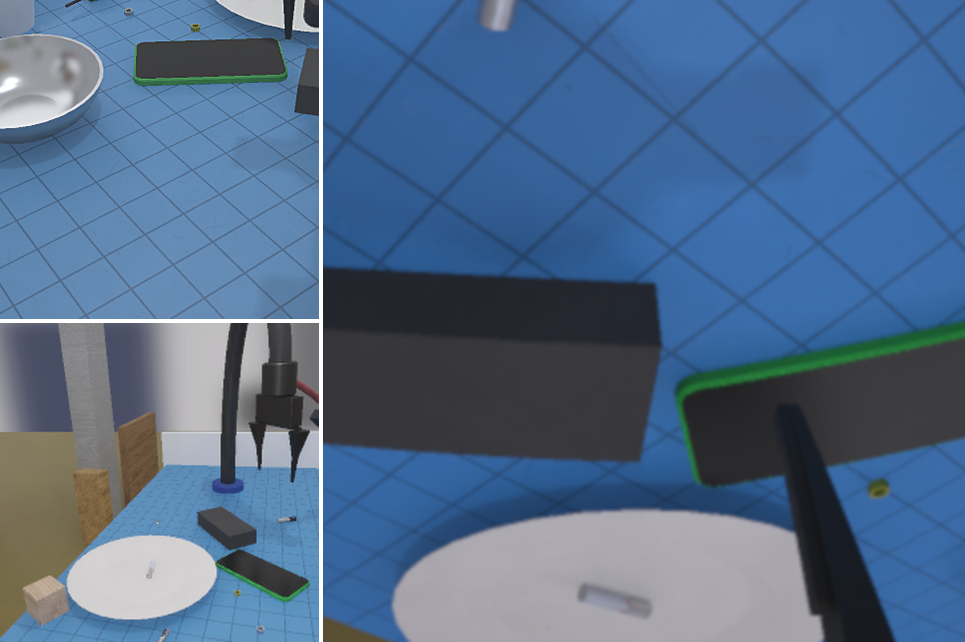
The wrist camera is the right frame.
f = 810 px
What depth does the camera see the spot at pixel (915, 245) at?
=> Estimated at 0.279 meters.
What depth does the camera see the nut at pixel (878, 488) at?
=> Estimated at 0.378 meters.
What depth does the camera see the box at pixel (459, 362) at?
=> Estimated at 0.261 meters.
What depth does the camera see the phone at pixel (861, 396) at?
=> Estimated at 0.323 meters.
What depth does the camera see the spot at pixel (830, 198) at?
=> Estimated at 0.263 meters.
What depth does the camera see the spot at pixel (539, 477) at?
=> Estimated at 0.363 meters.
